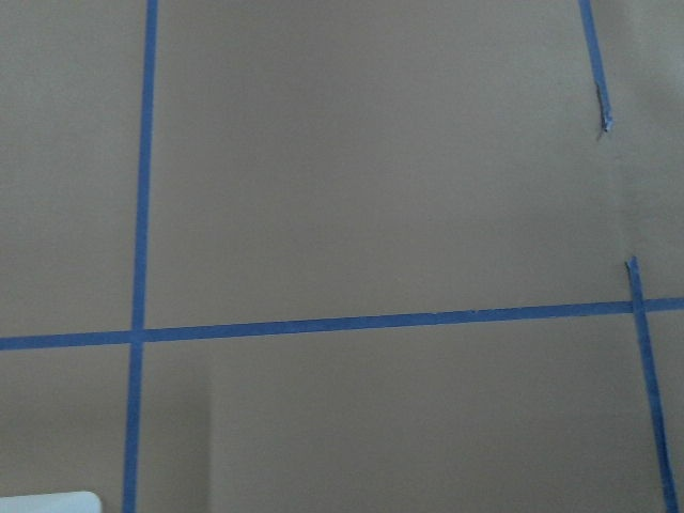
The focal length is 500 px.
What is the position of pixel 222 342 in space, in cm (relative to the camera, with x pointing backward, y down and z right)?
(-38.9, 6.5, -9.4)

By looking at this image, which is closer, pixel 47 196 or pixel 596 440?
pixel 596 440

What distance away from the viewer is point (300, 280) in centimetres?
40.1

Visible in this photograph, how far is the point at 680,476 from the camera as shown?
375 mm

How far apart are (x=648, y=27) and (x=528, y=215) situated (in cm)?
22.4

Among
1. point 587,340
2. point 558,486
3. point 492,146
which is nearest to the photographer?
point 558,486

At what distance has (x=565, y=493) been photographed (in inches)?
14.61

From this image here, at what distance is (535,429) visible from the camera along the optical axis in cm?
38.1

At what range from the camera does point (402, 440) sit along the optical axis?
0.377 metres

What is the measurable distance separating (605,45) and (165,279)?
44.2 centimetres

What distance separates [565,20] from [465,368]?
33.3cm

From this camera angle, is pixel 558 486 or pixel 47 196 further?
pixel 47 196

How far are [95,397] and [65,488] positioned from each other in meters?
0.067

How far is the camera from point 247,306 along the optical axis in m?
0.396

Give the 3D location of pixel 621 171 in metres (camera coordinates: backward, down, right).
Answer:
(-0.428, -0.076, 0.240)

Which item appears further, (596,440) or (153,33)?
(153,33)

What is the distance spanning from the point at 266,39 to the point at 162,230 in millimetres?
196

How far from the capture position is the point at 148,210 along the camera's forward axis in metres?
0.411

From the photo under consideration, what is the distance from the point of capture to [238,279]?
0.400 m

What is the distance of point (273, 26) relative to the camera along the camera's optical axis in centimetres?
45.0

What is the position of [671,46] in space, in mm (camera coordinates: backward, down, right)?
(-456, -197, 304)

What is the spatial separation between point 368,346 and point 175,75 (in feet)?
0.947

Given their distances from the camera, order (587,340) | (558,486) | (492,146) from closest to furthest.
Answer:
(558,486), (587,340), (492,146)
